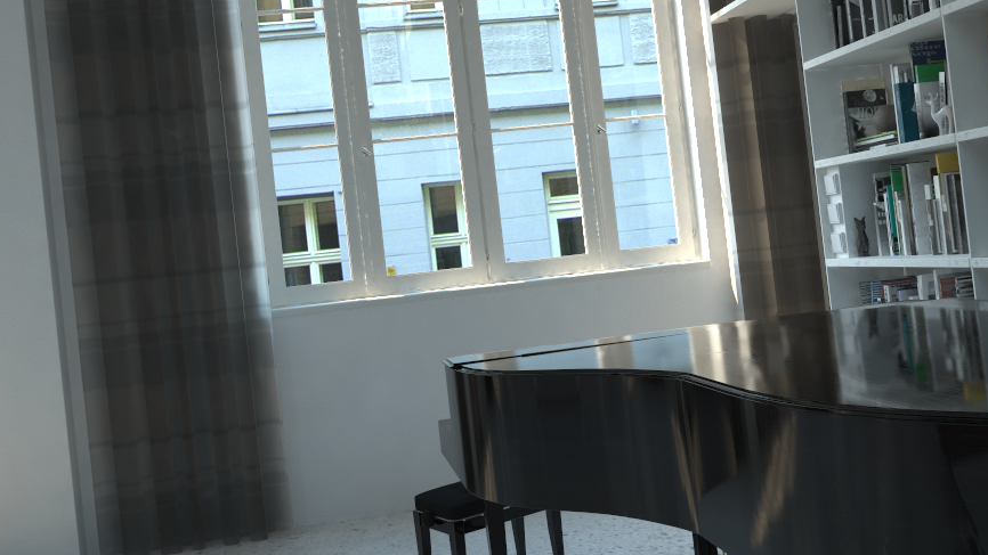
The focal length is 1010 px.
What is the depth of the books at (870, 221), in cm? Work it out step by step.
Endpoints: (825, 210), (912, 210)
Real size ≈ 32.1 cm
Apparent size = 912 - 825 = 87 px
Distance = focal length × real size / apparent size = 1010 × 32.1 / 87 = 372.7 cm
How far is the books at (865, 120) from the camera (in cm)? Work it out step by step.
Endpoints: (855, 89), (855, 151)
Real size ≈ 23.1 cm
Apparent size = 151 - 89 = 62 px
Distance = focal length × real size / apparent size = 1010 × 23.1 / 62 = 376.3 cm
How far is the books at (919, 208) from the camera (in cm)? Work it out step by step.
Endpoints: (919, 162), (919, 254)
Real size ≈ 30.8 cm
Apparent size = 254 - 162 = 92 px
Distance = focal length × real size / apparent size = 1010 × 30.8 / 92 = 338.1 cm
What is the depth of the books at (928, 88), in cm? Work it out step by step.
Endpoints: (926, 40), (934, 136)
Real size ≈ 31.6 cm
Apparent size = √((934 - 926)² + (136 - 40)²) = 96 px
Distance = focal length × real size / apparent size = 1010 × 31.6 / 96 = 332.5 cm
